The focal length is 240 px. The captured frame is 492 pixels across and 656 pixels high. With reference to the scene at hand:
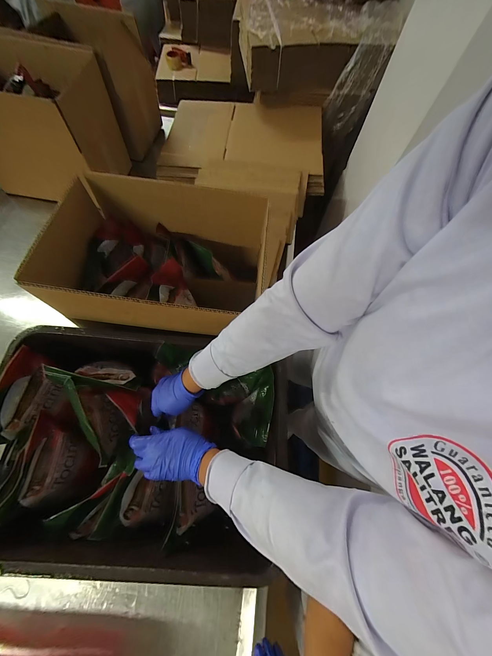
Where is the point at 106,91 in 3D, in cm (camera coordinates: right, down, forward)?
(-39.7, -67.3, 68.9)

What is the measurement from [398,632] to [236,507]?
17.8 centimetres

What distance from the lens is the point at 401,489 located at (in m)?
0.198

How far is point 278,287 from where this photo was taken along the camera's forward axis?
0.932 ft

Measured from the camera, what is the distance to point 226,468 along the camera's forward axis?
33.8 cm

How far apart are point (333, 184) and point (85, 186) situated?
4.455ft

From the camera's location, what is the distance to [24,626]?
50.1cm

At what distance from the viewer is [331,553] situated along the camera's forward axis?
0.212 m

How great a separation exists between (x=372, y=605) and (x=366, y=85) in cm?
174.5

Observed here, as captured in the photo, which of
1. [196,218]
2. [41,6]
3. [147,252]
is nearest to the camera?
[196,218]

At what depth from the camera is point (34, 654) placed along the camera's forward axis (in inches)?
18.82

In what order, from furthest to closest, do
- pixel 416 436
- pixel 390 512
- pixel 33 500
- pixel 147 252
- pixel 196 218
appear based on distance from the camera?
pixel 147 252, pixel 196 218, pixel 33 500, pixel 390 512, pixel 416 436

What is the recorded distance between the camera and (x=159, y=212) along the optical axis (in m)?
0.557

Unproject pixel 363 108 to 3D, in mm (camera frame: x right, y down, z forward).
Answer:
(586, -1093, 1206)

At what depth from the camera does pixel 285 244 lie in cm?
85.6

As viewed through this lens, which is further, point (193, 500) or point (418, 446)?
point (193, 500)

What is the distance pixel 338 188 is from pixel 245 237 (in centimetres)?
81.0

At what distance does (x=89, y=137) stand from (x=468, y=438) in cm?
104.9

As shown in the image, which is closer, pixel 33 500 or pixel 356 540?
pixel 356 540

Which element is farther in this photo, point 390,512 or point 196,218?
point 196,218

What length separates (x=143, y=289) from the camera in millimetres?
587

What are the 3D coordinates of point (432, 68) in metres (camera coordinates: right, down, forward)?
(0.653, -0.912, 0.849)

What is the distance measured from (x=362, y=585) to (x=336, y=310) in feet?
0.745
